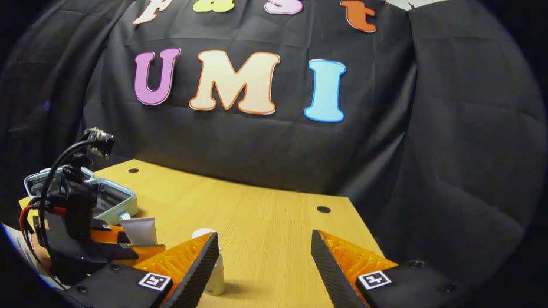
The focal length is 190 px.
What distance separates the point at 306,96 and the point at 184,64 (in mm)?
566

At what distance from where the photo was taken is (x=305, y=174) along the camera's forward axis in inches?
31.41

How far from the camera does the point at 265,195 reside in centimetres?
72.4

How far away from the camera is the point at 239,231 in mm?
485

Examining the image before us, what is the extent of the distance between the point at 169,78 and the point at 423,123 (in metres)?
1.217

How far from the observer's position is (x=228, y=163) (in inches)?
31.01

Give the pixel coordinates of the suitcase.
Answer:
(117, 202)

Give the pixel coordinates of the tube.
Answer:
(140, 231)

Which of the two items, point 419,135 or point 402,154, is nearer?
point 419,135

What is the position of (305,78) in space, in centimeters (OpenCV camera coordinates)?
(13.3, -35.5, 72.1)

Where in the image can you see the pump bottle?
[214, 281]

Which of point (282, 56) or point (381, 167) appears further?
point (381, 167)

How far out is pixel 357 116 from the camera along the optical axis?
0.742 metres

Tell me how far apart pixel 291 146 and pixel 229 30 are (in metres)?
0.668

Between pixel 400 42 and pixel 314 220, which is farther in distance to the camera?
pixel 400 42

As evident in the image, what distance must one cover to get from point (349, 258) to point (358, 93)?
0.801 meters

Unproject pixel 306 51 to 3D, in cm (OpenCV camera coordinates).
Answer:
(14.6, -50.4, 70.0)

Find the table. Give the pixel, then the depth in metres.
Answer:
(267,228), 0.516 metres

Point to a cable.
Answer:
(42, 205)

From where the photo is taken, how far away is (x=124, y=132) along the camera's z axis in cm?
74.4

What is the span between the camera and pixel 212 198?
0.629m

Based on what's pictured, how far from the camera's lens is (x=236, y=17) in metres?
0.658
